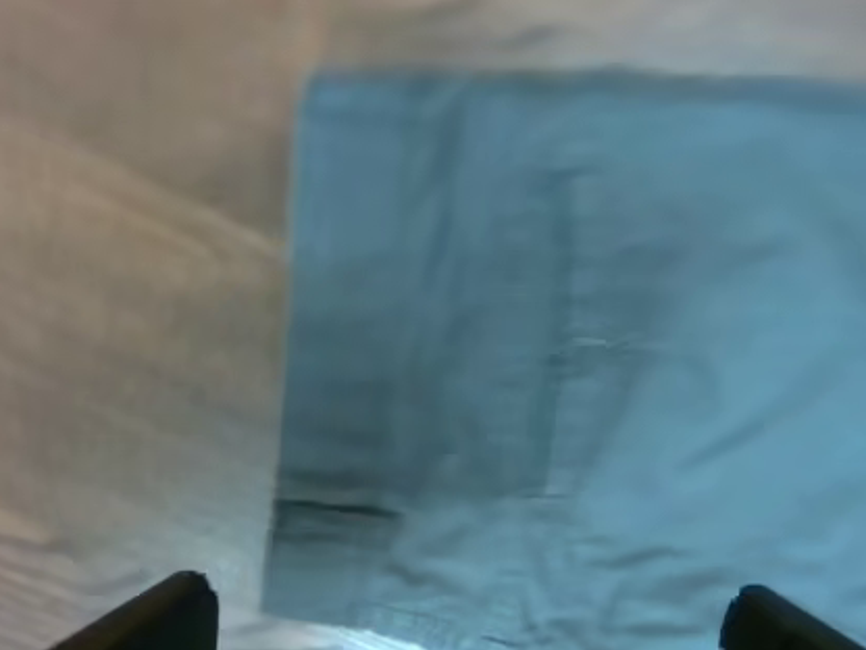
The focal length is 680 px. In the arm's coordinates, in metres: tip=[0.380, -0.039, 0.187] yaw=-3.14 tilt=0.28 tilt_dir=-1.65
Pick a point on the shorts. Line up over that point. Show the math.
Shorts: pixel (765, 353)
Spot straight below the gripper: (461, 369)
Offset right in the image ≈ 0.130 m
Offset up in the image ≈ 0.008 m
Image right, in the arm's axes = (cos(yaw), sin(yaw)) = (cos(-3.14), sin(-3.14)) = (-1.000, -0.002)
Image up, in the arm's axes = (-sin(yaw), cos(yaw)) = (0.002, -1.000)
Move = offset right · image right + offset up · image up = 0.130 · (-1.000, -0.002) + 0.008 · (0.002, -1.000) = (-0.130, -0.008) m
Goal = tip + move = (0.380, -0.039) + (-0.130, -0.008) = (0.250, -0.047) m
Length of the move = √((-0.130)² + (-0.008)²) = 0.130 m
Lined up already (within 0.02 m)? 0.130 ≥ 0.02, so no
